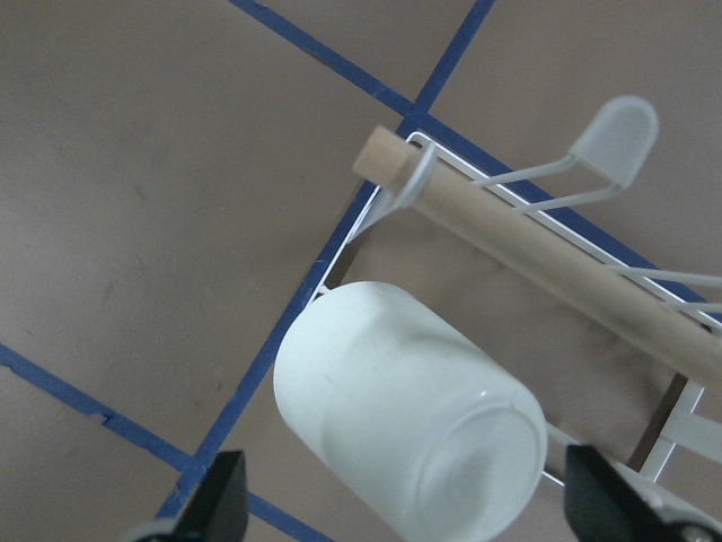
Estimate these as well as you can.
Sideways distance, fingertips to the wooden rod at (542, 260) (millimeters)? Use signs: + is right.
35
